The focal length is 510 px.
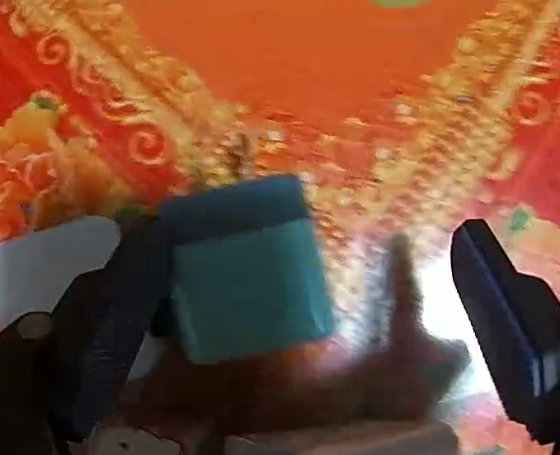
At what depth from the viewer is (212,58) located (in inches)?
7.56

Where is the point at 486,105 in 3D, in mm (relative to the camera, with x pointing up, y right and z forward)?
(46, 82, 184)

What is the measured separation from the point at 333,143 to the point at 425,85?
4.4 centimetres

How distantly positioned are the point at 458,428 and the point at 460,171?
96 millimetres

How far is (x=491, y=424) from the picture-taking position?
0.17m

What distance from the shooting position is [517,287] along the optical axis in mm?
89

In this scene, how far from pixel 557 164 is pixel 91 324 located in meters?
0.17

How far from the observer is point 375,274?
0.579 feet

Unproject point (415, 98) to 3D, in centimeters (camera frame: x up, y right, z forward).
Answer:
(4.9, 5.2, 18.6)

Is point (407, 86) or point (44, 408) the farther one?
point (407, 86)

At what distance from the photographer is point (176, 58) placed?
0.19m

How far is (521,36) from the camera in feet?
0.62

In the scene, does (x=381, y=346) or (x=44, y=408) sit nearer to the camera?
(x=44, y=408)

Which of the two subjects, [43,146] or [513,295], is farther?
[43,146]

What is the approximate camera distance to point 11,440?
6.1 cm

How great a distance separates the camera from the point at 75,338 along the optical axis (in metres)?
0.08

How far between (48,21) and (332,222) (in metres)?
0.15

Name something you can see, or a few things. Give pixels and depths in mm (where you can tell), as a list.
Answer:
- table (324, 35): 192 mm
- teal box (246, 274)
